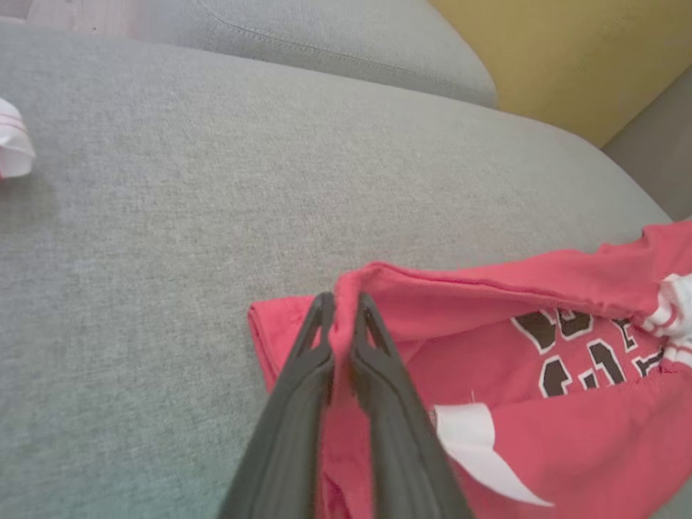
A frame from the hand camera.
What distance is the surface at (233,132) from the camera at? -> 21.2 centimetres, roughly.
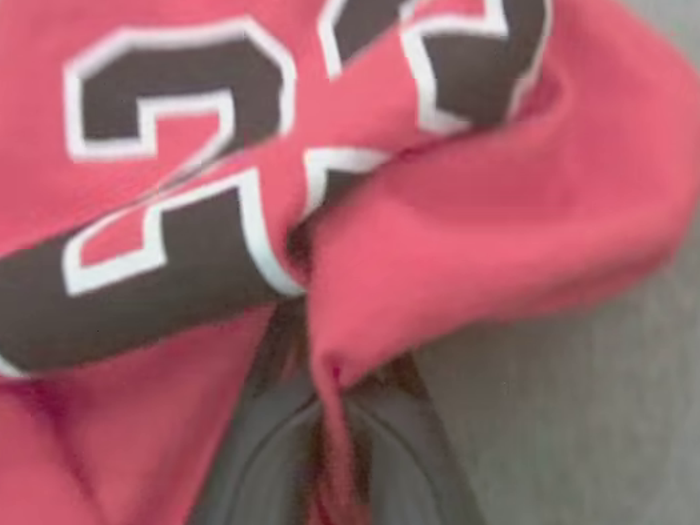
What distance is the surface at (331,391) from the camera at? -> 8.1 centimetres, roughly.
